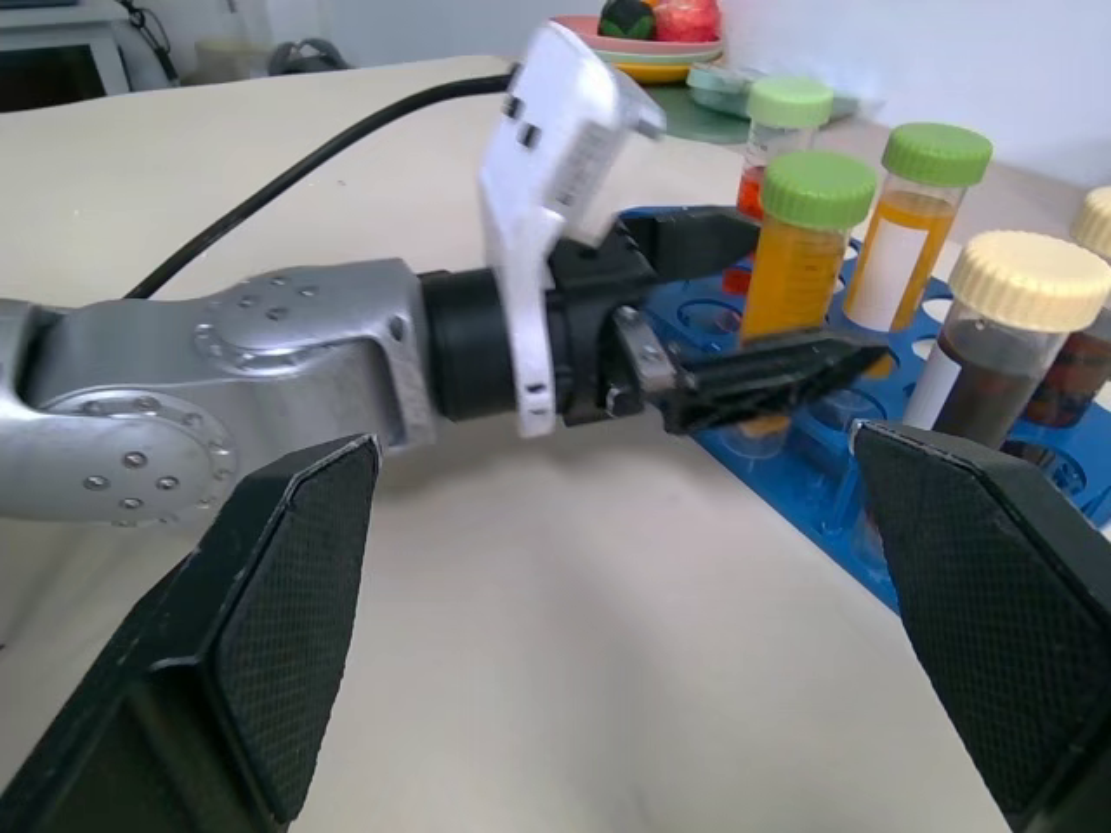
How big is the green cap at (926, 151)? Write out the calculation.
Real span ≈ 3.3 cm
Edge pixels: (889, 141), (984, 168)
Span in the image = √((984 - 889)² + (168 - 141)²) = 99 px
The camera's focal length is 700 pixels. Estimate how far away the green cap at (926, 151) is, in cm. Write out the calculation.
Distance = focal length · real span / span in the image = 700 · 3.3 / 99 = 23.3 cm
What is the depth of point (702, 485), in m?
0.271
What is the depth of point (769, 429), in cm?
26.6
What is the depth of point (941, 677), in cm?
7.9
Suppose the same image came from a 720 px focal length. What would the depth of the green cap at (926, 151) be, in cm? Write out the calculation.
Distance = focal length · real span / span in the image = 720 · 3.3 / 99 = 24.0 cm
